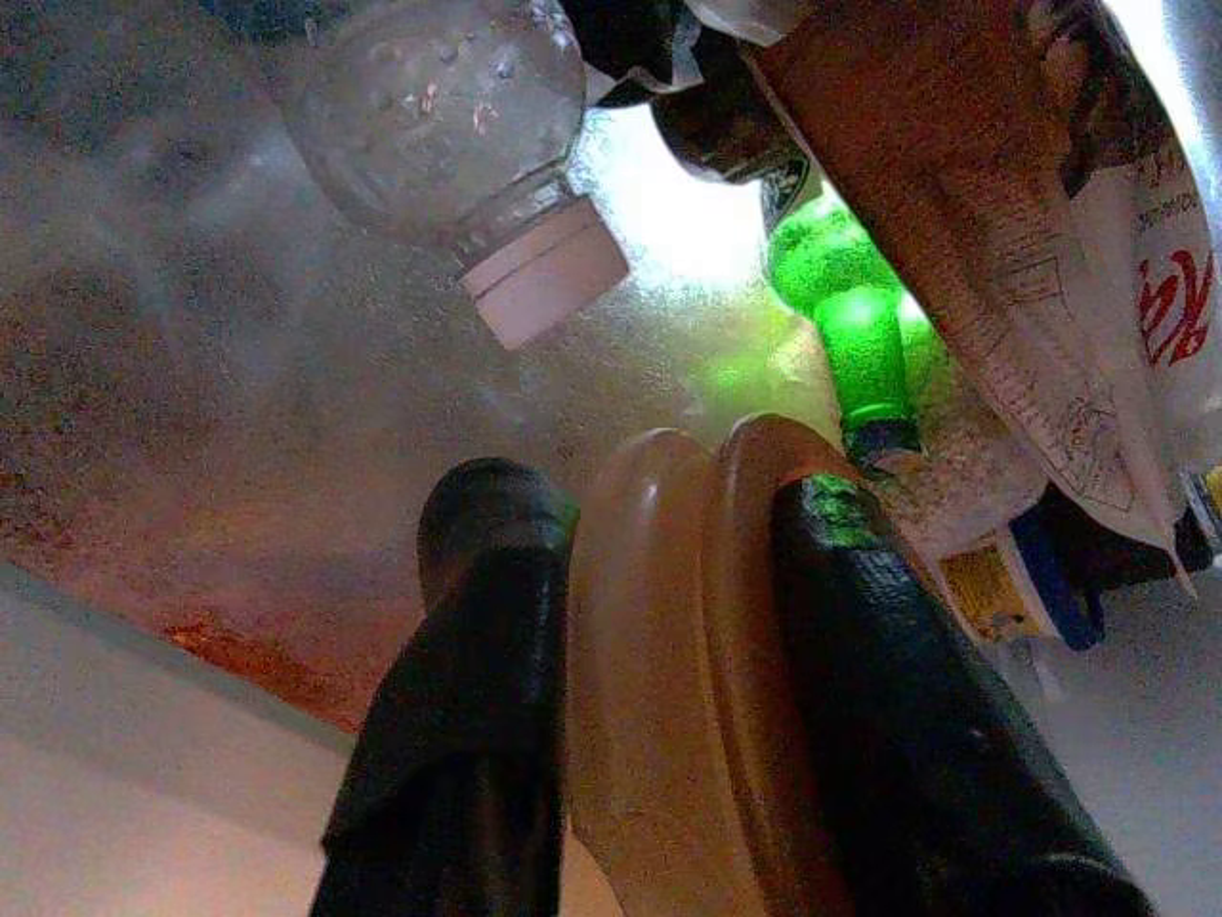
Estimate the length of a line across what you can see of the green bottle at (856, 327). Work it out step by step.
Real size ≈ 11.3 cm
Endpoints: (803, 207), (913, 457)
Size in pixels = √((913 − 803)² + (457 − 207)²) = 273 px
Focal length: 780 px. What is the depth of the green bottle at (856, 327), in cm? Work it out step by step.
Depth = focal length × real size / size in pixels = 780 × 11.3 / 273 = 32.3 cm
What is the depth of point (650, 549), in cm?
7.6
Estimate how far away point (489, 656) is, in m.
0.062
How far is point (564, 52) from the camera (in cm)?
13.3
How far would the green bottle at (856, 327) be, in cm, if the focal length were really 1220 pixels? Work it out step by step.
Depth = focal length × real size / size in pixels = 1220 × 11.3 / 273 = 50.5 cm
